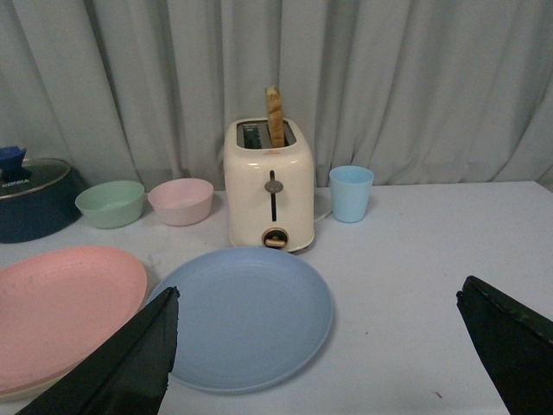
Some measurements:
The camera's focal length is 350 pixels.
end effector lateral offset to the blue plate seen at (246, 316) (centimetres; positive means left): +4.7
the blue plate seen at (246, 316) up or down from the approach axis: down
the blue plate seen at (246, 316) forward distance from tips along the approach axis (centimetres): 23.3
